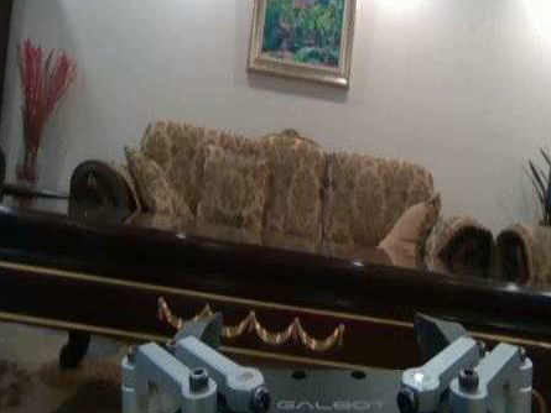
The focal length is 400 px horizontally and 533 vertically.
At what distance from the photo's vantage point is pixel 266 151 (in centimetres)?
277.9

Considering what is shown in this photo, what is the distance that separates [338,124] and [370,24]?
647 mm

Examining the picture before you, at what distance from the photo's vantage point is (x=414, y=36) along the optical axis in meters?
3.040

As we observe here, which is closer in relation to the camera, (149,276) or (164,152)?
(149,276)

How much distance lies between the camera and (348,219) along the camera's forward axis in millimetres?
2670

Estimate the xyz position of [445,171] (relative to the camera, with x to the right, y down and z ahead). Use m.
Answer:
(1.322, -0.206, 3.017)

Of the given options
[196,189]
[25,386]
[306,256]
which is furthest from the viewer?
[196,189]

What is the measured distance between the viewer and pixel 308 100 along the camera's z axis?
3.053 metres

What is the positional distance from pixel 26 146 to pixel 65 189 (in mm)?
354

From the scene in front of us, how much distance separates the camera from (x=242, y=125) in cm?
305.9

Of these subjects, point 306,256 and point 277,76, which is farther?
point 277,76

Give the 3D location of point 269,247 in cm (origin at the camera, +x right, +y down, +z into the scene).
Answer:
(-1.3, 7.5, 96.7)

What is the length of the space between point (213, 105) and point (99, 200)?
1.172 meters

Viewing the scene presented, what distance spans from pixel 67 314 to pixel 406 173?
7.414ft

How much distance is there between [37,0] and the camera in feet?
10.163

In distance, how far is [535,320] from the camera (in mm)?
953

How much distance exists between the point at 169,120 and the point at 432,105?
2.036 metres

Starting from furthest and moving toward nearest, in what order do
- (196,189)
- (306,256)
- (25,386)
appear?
(196,189)
(25,386)
(306,256)

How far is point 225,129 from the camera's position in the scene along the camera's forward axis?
3060 mm

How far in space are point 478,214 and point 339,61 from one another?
1.389 metres

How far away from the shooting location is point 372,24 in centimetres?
305.0

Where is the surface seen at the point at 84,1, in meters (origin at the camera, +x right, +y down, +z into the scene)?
(-1.450, -1.175, 3.091)

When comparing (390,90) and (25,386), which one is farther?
(390,90)
